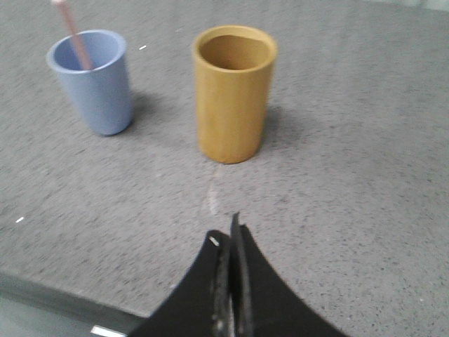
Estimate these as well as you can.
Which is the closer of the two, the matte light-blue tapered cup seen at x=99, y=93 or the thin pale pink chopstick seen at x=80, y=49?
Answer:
The thin pale pink chopstick.
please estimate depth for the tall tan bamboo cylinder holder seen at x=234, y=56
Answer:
~380 mm.
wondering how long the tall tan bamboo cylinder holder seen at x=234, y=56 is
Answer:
~149 mm.
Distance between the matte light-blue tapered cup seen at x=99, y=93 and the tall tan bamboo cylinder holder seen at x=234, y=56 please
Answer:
~152 mm.
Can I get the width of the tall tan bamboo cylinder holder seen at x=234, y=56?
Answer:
~73 mm.
